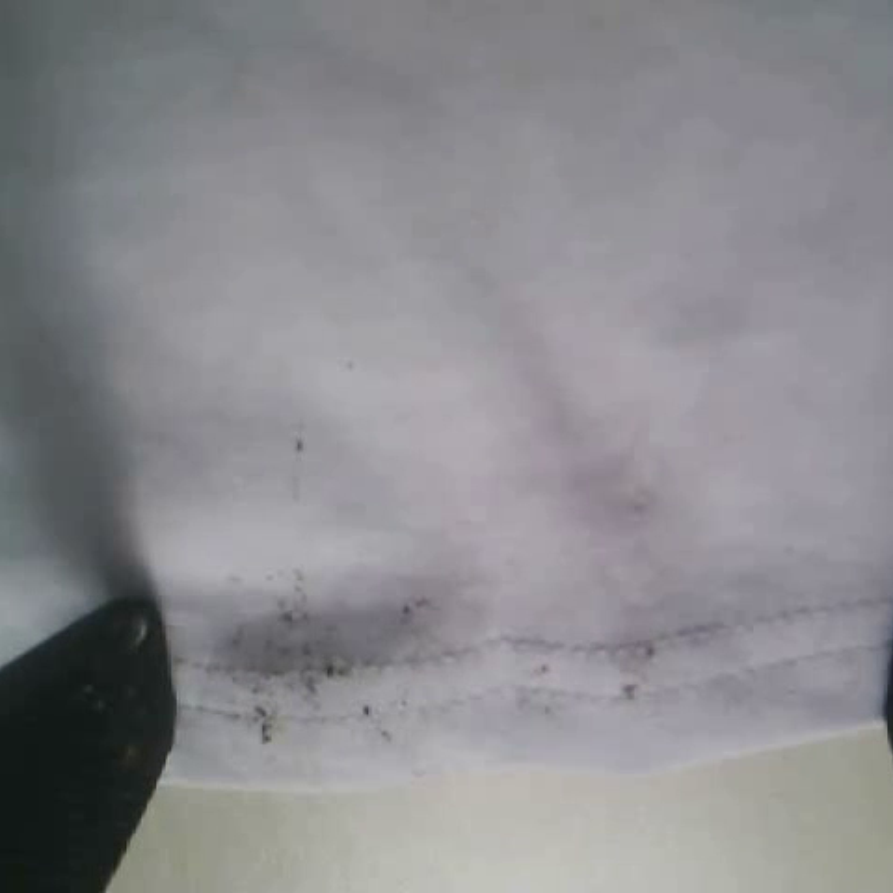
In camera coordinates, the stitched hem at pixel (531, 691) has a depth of 12 cm.
